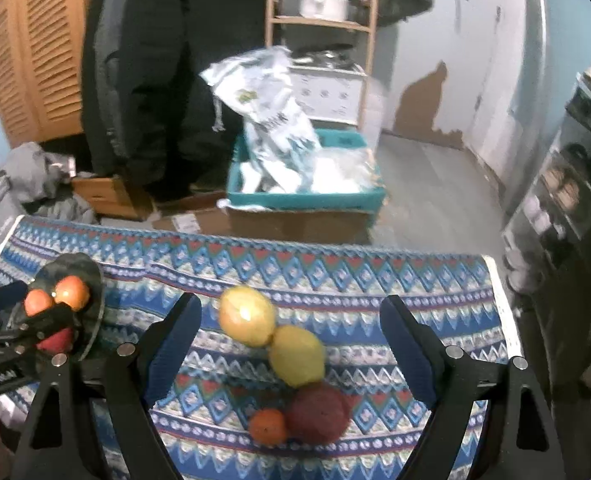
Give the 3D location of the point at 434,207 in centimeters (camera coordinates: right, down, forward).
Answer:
(65.9, -14.6, 109.8)

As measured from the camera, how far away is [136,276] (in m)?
0.364

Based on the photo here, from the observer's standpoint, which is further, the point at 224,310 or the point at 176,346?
the point at 224,310

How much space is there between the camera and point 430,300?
366 mm

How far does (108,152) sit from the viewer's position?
56.9 cm

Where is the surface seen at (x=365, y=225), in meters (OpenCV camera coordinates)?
(0.172, -0.035, 0.624)

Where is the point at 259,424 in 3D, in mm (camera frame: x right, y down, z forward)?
(-37, 197, 225)

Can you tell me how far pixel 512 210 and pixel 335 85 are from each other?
3.924ft

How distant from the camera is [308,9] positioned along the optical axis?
20.72 inches

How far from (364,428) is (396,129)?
66.89 inches

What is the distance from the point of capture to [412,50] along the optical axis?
1.094 m

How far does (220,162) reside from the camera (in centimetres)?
66.8

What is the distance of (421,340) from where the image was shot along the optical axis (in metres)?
0.079

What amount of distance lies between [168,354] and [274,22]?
2.562 feet

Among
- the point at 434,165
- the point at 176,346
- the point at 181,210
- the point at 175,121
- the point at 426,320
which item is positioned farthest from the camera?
the point at 434,165

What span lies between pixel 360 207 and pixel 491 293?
34.0cm

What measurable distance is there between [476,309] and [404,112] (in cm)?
147.7

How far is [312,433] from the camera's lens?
0.698 ft

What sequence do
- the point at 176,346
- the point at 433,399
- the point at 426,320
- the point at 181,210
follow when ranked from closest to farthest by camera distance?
the point at 433,399, the point at 176,346, the point at 426,320, the point at 181,210

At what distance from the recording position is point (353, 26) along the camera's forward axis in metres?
0.522

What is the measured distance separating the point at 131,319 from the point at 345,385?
0.300 metres

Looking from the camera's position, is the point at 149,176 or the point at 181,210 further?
the point at 181,210

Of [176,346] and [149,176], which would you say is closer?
[176,346]
